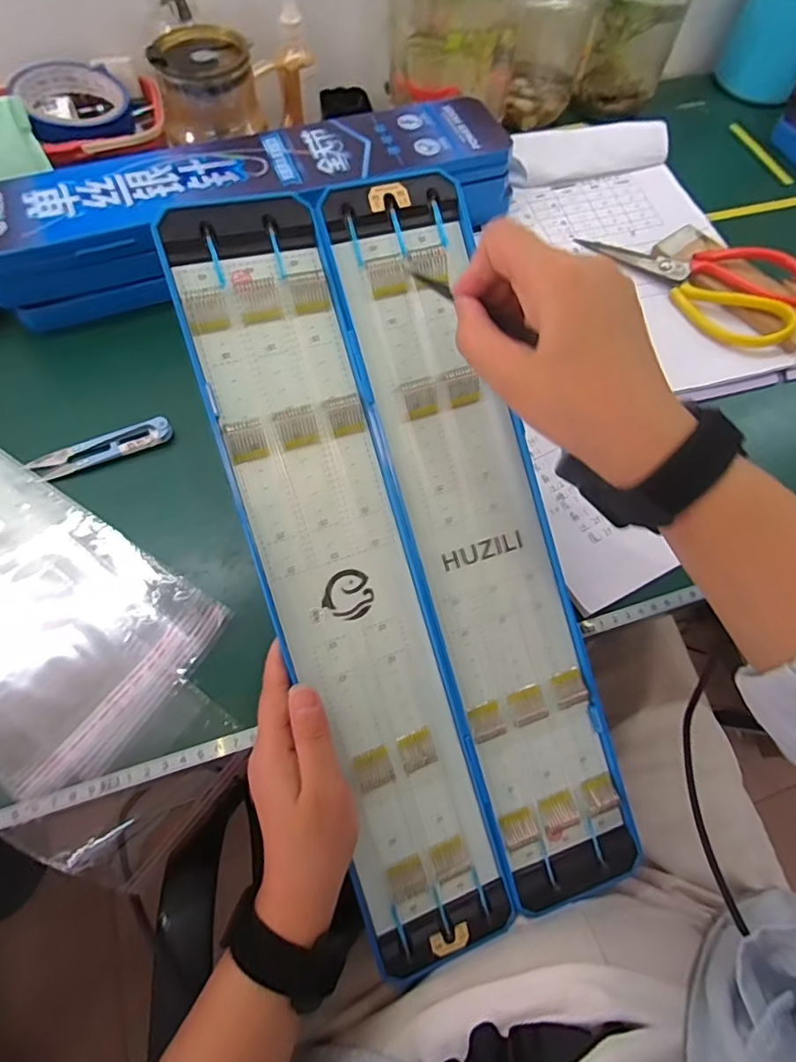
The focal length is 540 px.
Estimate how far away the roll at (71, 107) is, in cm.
46.2
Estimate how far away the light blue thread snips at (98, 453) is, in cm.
38.4
